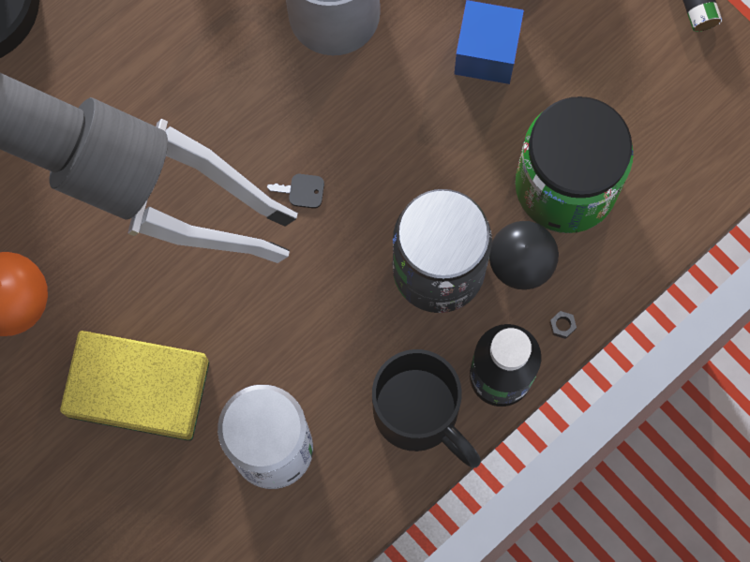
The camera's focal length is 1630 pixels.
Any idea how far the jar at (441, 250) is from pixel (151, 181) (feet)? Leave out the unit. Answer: 0.7
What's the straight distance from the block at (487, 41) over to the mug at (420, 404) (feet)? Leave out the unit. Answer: 1.0
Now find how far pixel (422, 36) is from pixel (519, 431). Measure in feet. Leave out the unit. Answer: 3.2
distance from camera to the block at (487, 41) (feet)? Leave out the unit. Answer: 4.5
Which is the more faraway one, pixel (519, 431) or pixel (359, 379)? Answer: pixel (519, 431)
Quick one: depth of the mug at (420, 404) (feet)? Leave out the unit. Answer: 4.4
